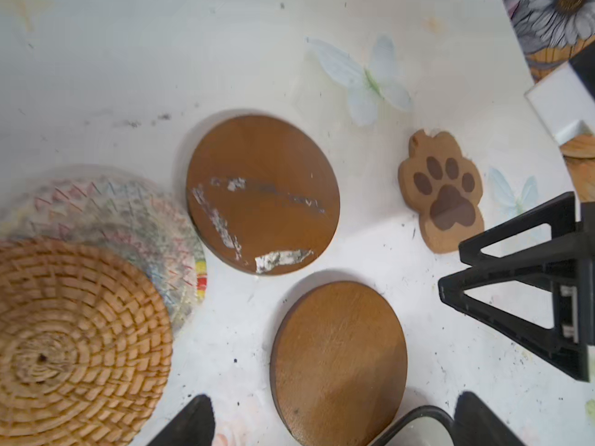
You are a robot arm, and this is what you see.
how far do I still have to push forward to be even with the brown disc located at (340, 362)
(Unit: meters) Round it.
Something like 0.10 meters.
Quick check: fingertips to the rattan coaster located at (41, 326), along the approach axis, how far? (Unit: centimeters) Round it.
About 5 centimeters, forward only.
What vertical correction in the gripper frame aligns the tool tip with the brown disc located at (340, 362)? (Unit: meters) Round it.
Shift 0.08 meters down.
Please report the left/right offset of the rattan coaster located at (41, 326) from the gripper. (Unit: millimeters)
137 millimeters left, approximately.
